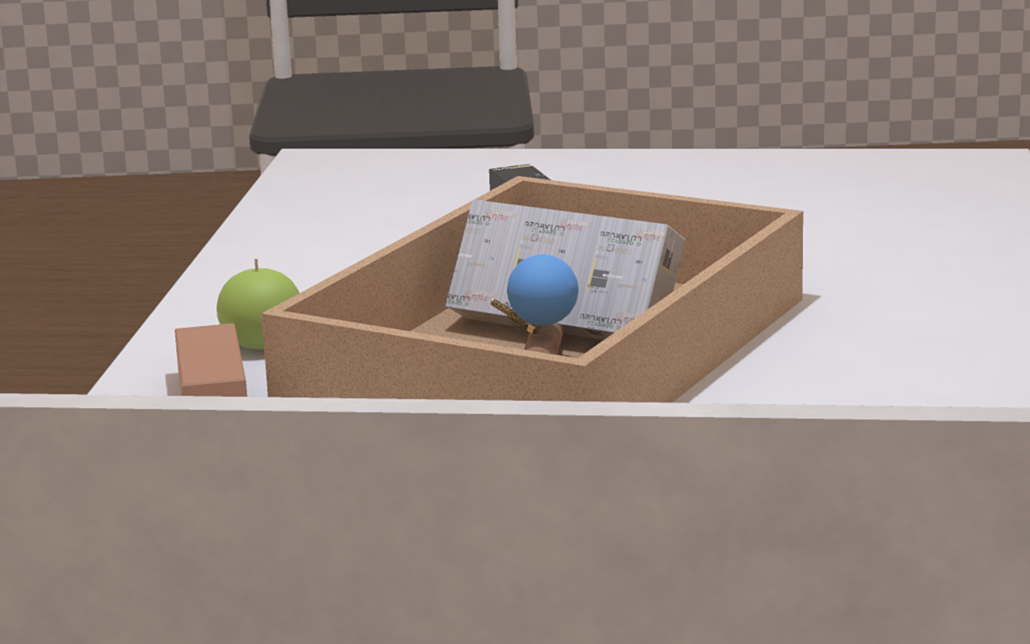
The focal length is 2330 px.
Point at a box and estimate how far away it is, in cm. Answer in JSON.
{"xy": [587, 244], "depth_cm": 178.2}
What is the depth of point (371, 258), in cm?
177.8
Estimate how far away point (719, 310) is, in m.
1.733
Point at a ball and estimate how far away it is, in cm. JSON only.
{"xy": [542, 290], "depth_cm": 170.4}
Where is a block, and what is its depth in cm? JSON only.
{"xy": [210, 361], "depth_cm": 168.6}
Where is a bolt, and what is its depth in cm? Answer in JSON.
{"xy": [515, 316], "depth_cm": 174.8}
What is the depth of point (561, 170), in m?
2.261
